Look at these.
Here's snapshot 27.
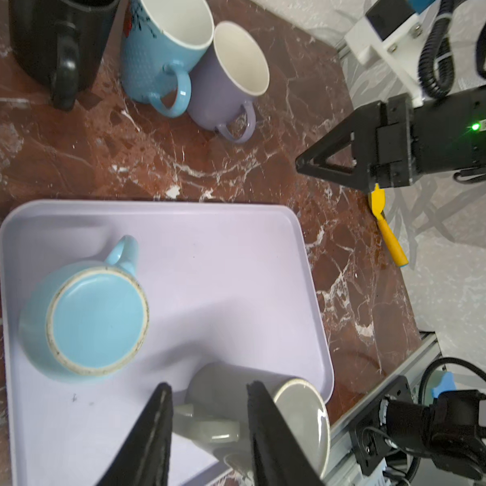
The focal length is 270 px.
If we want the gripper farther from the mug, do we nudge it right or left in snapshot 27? right
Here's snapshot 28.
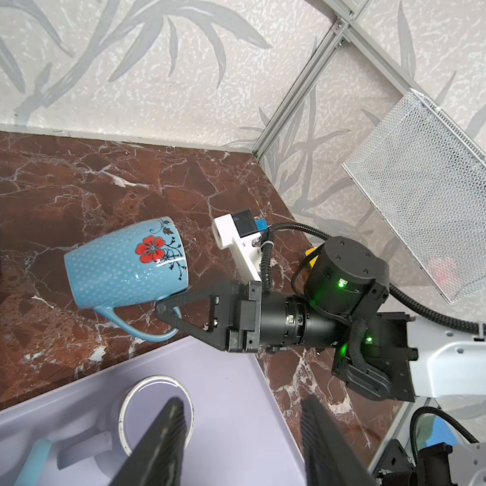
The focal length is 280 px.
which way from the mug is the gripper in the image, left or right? right
